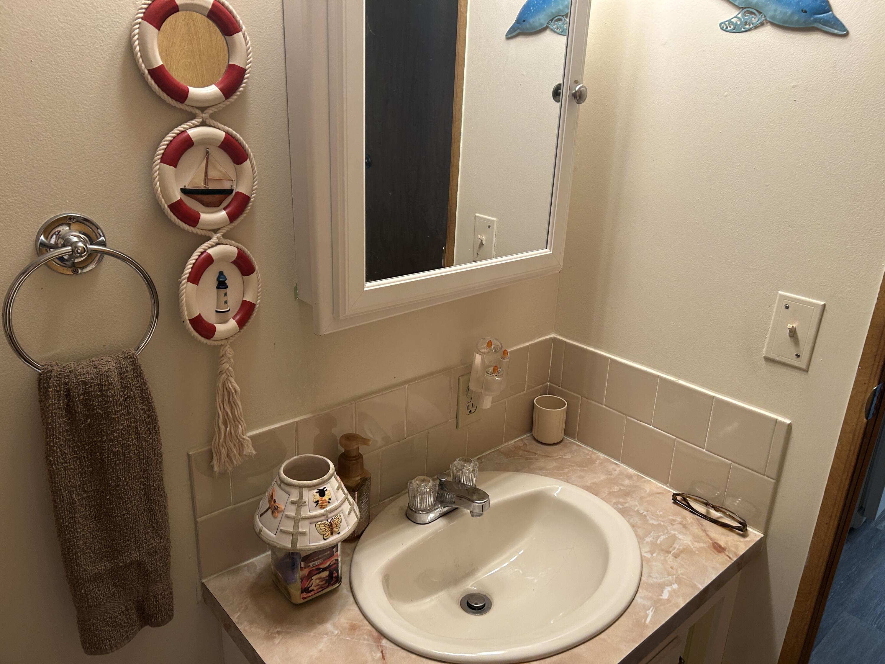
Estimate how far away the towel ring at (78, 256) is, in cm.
73.9
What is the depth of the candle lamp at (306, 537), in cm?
96.9
